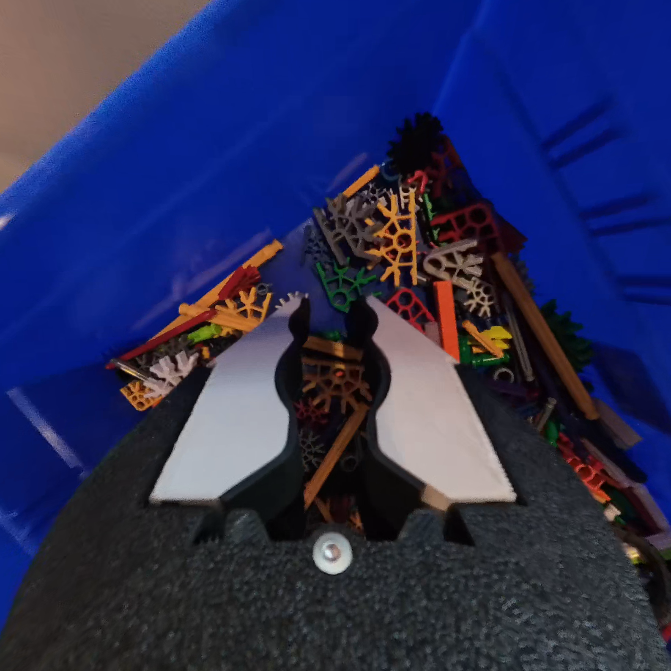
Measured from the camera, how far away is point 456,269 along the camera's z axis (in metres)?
0.145

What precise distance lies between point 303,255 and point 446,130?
78 millimetres

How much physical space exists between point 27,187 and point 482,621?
0.099m

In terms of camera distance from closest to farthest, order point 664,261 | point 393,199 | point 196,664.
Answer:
point 196,664 < point 664,261 < point 393,199

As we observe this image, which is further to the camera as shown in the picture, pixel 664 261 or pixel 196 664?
pixel 664 261

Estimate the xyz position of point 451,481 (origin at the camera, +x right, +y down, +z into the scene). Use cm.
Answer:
(2.2, 2.8, 6.5)

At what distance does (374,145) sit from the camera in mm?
127

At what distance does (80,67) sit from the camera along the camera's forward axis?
15.3cm

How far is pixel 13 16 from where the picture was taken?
0.493ft

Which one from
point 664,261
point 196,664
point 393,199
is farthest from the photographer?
point 393,199

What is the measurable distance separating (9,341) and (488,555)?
0.427 feet

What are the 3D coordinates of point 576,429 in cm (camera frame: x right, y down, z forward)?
(10.8, 4.2, 15.1)

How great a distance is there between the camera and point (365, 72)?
8.5cm

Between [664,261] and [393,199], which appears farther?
[393,199]

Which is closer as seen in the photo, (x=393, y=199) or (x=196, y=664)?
(x=196, y=664)

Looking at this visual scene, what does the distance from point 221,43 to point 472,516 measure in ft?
0.299

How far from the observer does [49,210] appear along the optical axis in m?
0.067

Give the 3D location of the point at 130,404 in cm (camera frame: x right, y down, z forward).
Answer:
(-9.7, 3.3, 16.4)

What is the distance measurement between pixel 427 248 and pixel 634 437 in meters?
0.117

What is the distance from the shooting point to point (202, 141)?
0.241ft

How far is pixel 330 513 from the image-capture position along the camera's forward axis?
175 millimetres

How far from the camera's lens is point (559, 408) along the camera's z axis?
14.9cm

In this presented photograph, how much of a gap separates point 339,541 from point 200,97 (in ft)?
0.265
